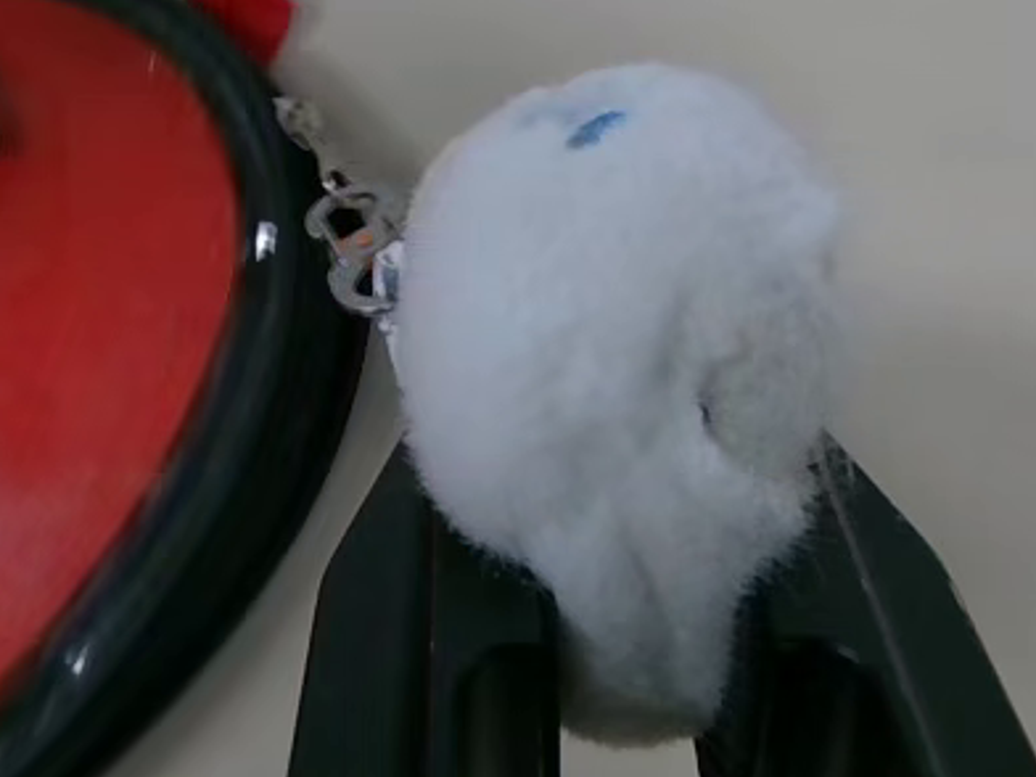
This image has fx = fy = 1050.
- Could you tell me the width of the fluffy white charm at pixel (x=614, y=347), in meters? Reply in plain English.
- The width of the fluffy white charm at pixel (x=614, y=347) is 0.027 meters.
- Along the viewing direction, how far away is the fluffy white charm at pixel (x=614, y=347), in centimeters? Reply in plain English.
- The distance between the lens and the fluffy white charm at pixel (x=614, y=347) is 6.1 centimeters.
